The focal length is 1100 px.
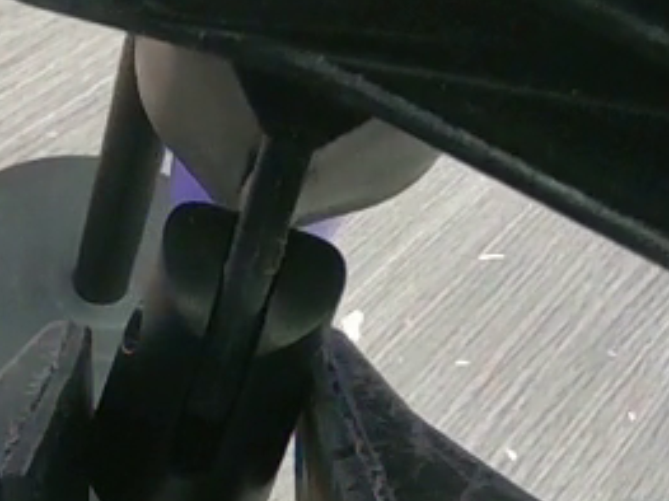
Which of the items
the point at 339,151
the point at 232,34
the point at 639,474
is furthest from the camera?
the point at 639,474

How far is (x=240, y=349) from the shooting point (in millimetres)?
119

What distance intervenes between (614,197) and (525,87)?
10 millimetres

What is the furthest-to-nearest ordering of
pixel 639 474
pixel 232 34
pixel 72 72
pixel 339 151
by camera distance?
pixel 72 72 > pixel 639 474 > pixel 339 151 > pixel 232 34

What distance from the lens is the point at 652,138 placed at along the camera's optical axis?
2.85 inches

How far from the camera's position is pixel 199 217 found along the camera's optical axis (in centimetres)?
12.3

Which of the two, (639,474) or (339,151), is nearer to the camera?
(339,151)

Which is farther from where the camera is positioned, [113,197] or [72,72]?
[72,72]

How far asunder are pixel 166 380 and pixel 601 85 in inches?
2.67

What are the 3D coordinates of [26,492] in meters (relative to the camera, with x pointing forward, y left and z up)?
(0.089, 0.025, -0.020)

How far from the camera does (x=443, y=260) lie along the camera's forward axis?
0.389 metres

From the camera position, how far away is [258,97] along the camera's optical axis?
11.4 cm

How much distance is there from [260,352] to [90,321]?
196mm

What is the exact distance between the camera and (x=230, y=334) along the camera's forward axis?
11.8 centimetres

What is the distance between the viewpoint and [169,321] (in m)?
0.120

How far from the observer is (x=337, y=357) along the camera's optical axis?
0.130 metres

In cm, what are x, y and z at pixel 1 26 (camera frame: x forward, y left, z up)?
(38.9, 12.2, 8.2)

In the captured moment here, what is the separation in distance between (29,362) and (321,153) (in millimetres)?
42

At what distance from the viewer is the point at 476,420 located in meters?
0.354

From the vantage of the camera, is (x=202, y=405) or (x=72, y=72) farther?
(x=72, y=72)

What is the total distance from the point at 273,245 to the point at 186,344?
15 mm

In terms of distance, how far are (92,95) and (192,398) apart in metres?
0.282

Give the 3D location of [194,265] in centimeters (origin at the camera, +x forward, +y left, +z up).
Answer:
(12.0, 1.6, -0.2)
